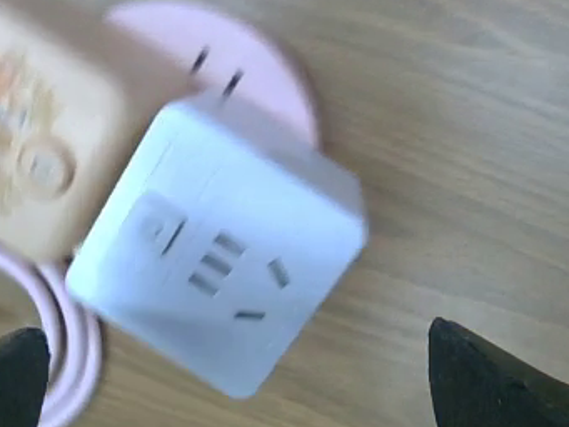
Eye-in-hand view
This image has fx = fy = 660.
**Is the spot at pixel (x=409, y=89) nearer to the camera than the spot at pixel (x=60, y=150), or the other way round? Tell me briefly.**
The spot at pixel (x=60, y=150).

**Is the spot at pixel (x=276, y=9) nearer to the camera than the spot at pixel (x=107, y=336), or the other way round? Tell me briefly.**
The spot at pixel (x=276, y=9).

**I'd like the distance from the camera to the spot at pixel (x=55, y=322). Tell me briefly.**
Somewhere near 10.4 inches.

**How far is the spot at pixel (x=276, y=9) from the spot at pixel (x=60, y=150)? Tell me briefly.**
Approximately 4.1 inches.

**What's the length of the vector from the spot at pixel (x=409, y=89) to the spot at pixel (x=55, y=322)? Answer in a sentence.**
They're about 6.5 inches apart.

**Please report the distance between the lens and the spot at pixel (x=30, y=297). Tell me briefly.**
Approximately 10.6 inches.

